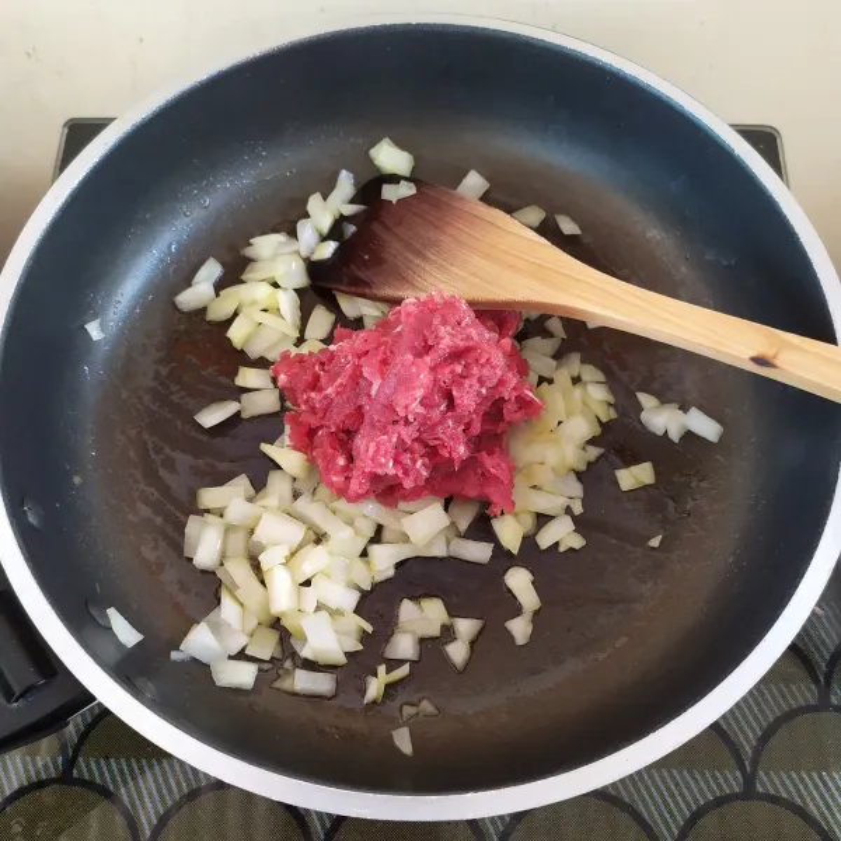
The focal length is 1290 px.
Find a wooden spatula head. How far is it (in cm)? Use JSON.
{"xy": [432, 250], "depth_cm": 42.8}
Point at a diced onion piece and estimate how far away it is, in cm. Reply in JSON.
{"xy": [289, 460], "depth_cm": 41.6}
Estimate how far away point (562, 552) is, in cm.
41.2
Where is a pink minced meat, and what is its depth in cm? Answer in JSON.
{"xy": [412, 405], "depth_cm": 38.4}
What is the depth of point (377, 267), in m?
0.432
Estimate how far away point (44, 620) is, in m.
0.370
